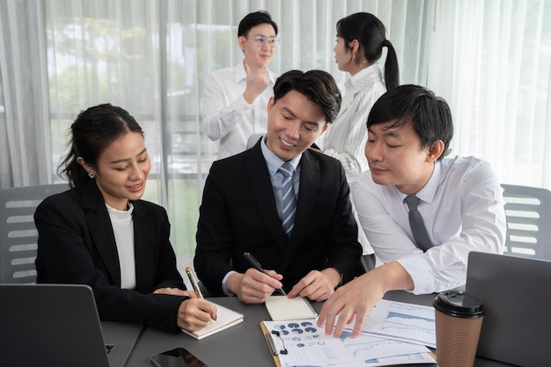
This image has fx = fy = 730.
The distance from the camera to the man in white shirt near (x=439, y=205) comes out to 6.1 ft.
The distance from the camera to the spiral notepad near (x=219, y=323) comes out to 4.9 ft.
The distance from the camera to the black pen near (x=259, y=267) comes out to 5.5 ft.
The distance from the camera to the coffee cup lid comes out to 4.4 ft.
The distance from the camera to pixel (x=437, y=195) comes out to 6.2 ft.
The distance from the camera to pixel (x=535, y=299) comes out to 4.3 ft.
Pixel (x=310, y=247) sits 6.4 ft from the camera.
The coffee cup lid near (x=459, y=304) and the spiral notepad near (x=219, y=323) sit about 1.6 ft from each other.
